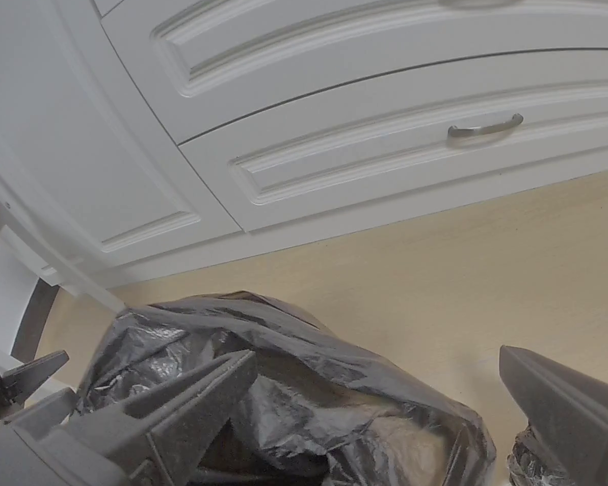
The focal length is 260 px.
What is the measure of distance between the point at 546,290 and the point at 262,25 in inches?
18.74

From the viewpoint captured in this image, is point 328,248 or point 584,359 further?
point 328,248

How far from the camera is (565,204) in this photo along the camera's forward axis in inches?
12.15

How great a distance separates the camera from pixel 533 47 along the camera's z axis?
0.577ft

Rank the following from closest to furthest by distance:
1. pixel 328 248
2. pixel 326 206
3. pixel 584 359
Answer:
pixel 584 359 → pixel 326 206 → pixel 328 248

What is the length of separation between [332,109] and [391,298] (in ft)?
0.888

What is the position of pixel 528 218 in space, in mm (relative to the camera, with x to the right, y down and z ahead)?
(367, -35, 332)

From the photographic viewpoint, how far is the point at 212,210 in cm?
42.7

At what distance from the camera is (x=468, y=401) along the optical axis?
0.246m

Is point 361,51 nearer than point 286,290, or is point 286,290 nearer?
point 361,51

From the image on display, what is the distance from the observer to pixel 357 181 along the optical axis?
0.365m

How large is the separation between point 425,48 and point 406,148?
0.430 feet

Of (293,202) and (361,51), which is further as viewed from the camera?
(293,202)

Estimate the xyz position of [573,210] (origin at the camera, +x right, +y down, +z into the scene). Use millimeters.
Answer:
(451, -49, 296)

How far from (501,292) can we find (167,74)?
50.3 centimetres

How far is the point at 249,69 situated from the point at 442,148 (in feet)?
0.858

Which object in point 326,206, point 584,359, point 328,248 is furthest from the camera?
point 328,248

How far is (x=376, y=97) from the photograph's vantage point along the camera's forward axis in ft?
0.872

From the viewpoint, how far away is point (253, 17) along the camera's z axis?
209 mm

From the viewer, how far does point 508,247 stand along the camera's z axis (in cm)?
32.6

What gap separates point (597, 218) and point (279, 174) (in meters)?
0.529

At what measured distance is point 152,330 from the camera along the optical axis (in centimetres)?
14.8

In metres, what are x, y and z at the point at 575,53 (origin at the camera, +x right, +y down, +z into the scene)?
(0.318, -0.235, 0.161)
